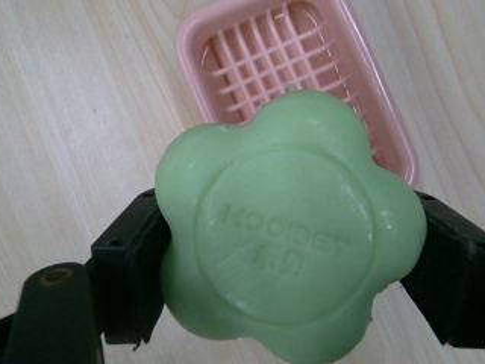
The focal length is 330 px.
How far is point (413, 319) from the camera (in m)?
0.182
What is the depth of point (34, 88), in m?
0.186
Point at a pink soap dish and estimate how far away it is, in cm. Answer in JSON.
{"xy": [262, 49], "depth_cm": 16.7}
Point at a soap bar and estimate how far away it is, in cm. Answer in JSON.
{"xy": [297, 223], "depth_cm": 6.7}
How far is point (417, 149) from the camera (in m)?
0.182
